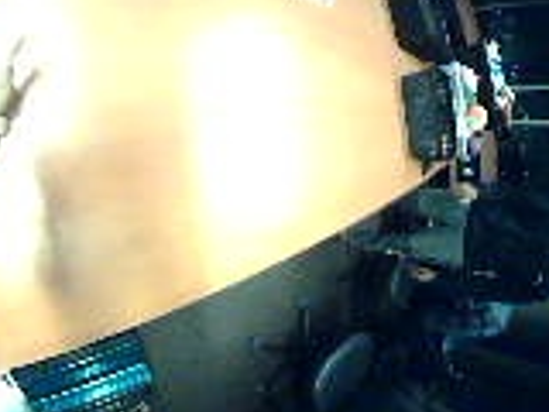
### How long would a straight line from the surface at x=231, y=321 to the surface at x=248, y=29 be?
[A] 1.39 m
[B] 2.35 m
A

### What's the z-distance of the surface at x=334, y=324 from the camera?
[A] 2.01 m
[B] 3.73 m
A

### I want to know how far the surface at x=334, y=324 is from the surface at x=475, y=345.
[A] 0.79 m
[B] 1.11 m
B

